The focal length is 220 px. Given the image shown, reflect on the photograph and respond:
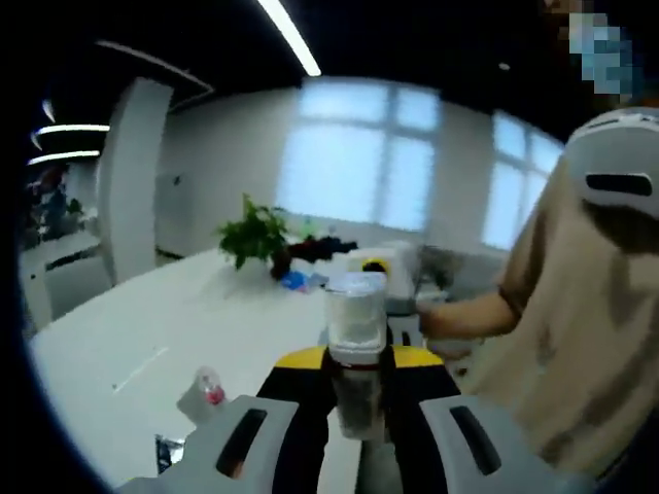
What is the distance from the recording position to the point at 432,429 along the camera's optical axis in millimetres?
46

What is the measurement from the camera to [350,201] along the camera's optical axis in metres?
2.252

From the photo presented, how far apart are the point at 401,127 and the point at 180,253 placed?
3.413 meters

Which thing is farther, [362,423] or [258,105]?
[258,105]

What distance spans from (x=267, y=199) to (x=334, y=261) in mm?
1466

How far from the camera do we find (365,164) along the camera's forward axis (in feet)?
7.046

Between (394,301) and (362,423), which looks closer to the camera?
(362,423)

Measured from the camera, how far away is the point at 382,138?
206.0 centimetres

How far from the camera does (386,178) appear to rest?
7.097ft

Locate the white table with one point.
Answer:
[154,330]

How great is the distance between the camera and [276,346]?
58.2 centimetres

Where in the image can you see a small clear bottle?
(207, 390)

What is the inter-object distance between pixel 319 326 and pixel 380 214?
1.725 m

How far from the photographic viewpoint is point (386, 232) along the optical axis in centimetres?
229.1

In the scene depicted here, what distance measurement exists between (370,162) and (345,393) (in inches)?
90.15

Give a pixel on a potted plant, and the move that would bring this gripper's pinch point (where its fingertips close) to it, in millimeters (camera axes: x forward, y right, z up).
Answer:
[253,233], offset (805, -441, 144)

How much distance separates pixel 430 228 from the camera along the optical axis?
2.212 meters

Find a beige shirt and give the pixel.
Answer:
[586,339]

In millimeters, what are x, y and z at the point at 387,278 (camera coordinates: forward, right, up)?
(198, 34, -23)

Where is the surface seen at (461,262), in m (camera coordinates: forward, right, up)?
(2.143, 1.193, -0.101)

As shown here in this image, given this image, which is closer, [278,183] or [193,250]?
[278,183]
